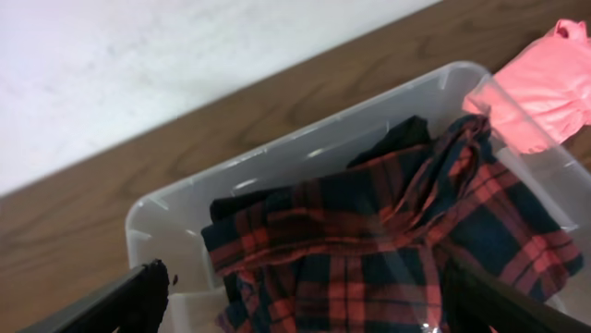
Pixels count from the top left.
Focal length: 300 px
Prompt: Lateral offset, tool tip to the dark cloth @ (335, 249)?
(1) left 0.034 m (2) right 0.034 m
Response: 2

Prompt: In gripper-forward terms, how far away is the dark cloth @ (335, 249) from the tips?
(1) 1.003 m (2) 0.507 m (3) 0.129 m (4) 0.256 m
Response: 3

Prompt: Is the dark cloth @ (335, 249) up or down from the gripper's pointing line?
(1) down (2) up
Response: 1

